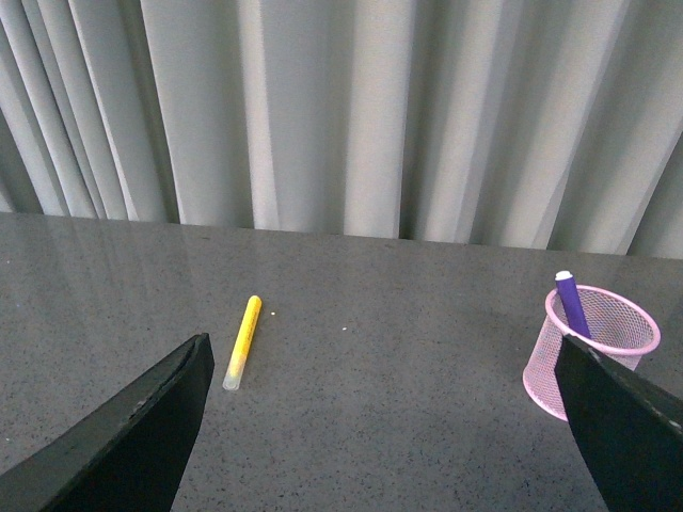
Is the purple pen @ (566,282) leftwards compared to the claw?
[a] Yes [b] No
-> b
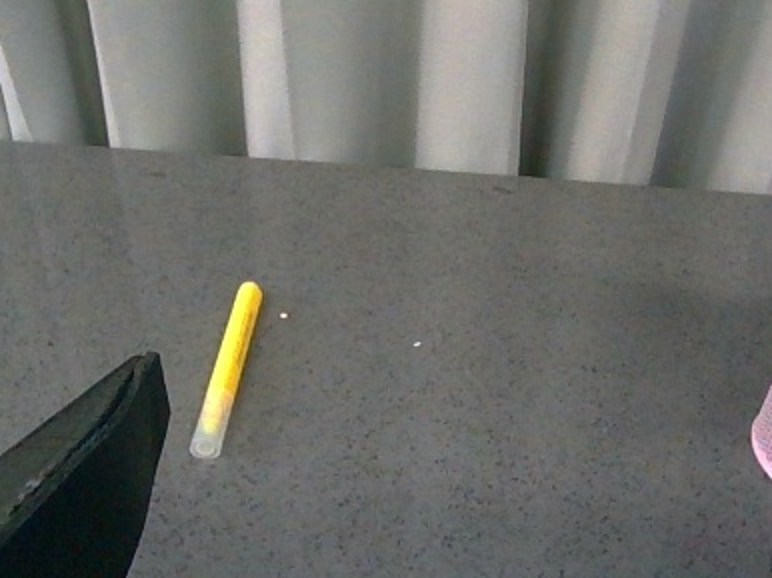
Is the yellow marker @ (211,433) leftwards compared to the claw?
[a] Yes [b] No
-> a
